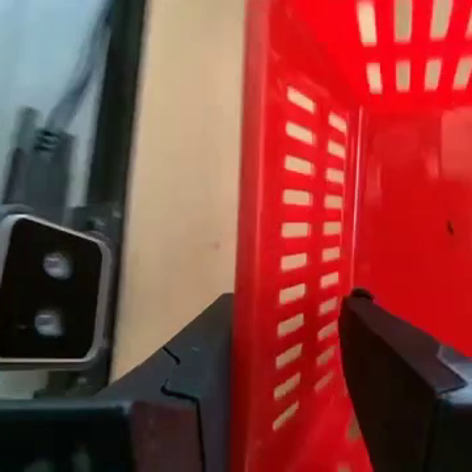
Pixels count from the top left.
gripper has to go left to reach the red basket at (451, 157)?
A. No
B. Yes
A.
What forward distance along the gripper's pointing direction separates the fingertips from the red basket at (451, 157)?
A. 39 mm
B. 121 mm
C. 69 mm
A.
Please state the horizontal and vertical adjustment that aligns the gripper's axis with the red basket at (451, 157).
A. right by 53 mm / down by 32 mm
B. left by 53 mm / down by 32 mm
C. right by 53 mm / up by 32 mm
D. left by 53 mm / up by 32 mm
C.
